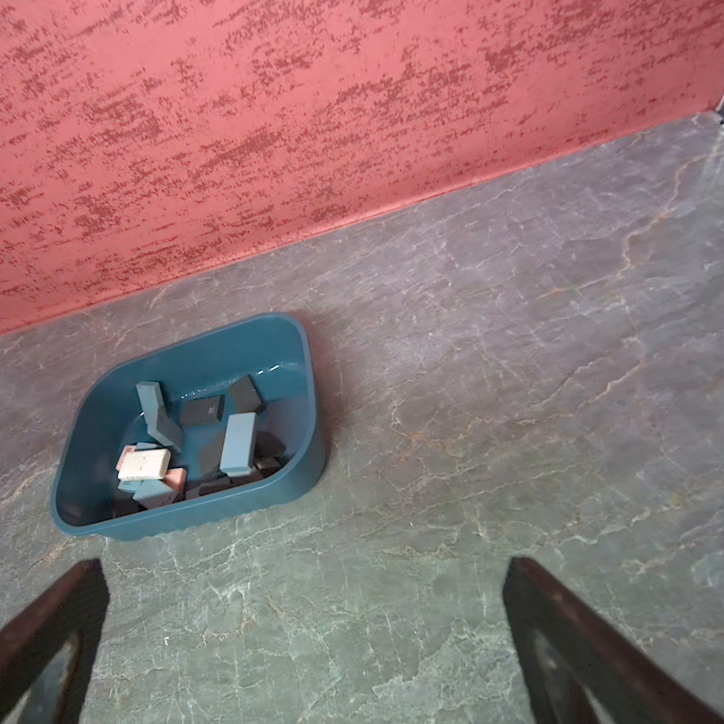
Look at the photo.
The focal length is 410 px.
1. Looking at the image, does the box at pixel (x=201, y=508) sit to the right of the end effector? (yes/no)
no
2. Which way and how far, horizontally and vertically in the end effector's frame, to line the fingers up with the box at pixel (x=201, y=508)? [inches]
Go 3.1 in to the left and 5.6 in down.
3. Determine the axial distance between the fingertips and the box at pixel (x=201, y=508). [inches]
The box at pixel (x=201, y=508): 6.3 in.
